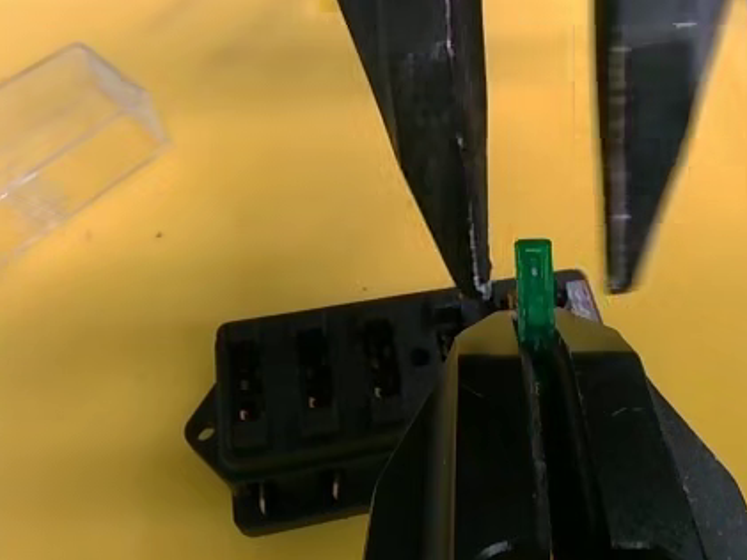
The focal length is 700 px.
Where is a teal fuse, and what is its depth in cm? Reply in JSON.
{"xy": [534, 252], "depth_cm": 8.5}
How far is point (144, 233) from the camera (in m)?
0.20
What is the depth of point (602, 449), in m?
0.07
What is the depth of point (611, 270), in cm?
7.7
